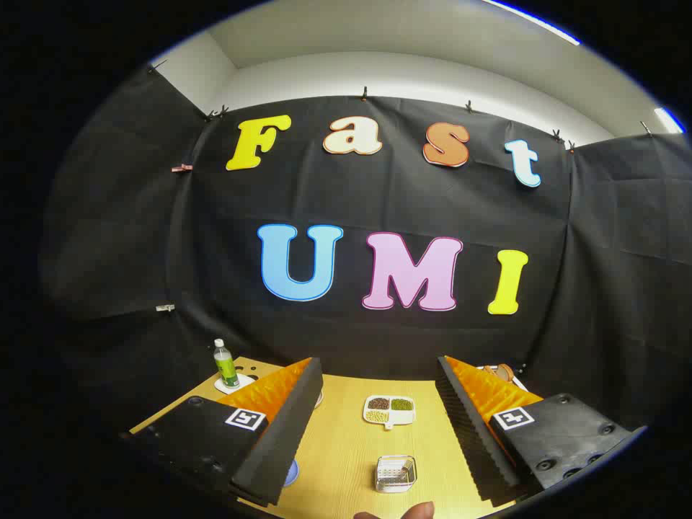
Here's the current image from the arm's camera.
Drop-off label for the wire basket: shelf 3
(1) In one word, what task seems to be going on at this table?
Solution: Manipulation
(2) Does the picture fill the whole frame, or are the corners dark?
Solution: The corners are dark because the wide fisheye view is roughly circular.
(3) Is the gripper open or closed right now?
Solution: It is open.
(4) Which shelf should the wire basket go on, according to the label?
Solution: The wire basket should go on shelf 3.
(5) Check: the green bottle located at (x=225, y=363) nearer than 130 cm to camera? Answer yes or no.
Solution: Yes.
